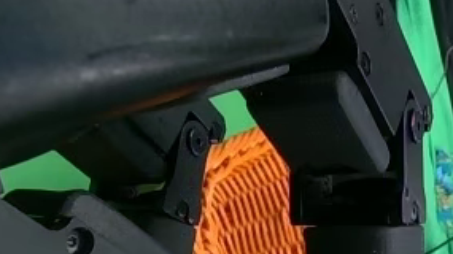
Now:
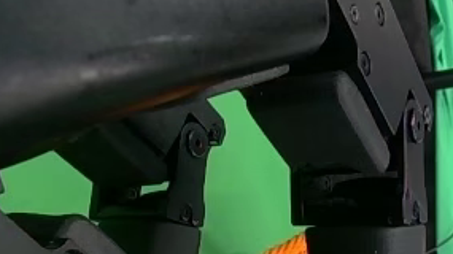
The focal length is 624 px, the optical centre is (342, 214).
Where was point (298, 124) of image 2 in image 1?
on the gripper
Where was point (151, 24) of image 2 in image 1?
on the gripper
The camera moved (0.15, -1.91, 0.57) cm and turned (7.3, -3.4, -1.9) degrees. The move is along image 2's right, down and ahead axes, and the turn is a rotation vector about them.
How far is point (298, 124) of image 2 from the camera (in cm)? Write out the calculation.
Match in image 1: it moves with the camera, so can't triangulate
Depth by eye ~ 12.1 cm
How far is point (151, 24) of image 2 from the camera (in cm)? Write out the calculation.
Match in image 1: it moves with the camera, so can't triangulate
Depth by eye ~ 6.9 cm
